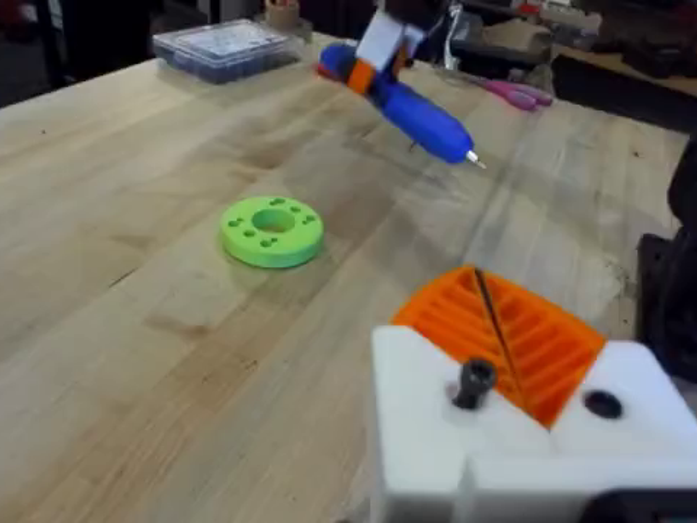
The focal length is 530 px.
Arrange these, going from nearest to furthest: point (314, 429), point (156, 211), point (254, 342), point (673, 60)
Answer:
point (314, 429) < point (254, 342) < point (156, 211) < point (673, 60)

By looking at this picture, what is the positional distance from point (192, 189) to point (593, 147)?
0.559 meters

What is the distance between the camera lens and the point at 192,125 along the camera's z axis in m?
0.637

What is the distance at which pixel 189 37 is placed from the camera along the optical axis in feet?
2.590

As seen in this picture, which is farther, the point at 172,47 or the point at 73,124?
the point at 172,47

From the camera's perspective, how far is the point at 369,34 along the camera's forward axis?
0.532m

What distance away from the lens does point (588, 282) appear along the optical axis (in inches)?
19.26

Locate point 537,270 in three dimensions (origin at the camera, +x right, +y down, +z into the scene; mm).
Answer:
(177, 9, 494)

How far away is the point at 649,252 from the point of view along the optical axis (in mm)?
525

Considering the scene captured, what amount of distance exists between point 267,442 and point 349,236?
0.231m

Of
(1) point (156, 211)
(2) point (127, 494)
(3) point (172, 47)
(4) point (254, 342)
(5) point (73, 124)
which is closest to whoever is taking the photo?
(2) point (127, 494)

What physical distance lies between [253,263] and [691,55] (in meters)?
1.879

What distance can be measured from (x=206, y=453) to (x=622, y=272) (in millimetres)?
414

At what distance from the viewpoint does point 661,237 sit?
1.868ft

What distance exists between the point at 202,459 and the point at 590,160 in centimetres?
63.3

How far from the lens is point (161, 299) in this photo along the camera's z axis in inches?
15.68

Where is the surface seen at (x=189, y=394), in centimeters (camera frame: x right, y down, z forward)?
(-10.1, 8.4, 33.4)

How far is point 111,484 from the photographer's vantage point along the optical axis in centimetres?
28.2

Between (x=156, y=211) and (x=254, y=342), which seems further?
(x=156, y=211)

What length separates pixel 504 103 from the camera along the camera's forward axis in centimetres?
85.0

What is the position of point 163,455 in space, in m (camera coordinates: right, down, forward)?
(-0.105, 0.110, 0.300)

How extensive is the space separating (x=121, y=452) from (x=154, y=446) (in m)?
0.018

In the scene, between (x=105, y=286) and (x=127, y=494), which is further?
(x=105, y=286)
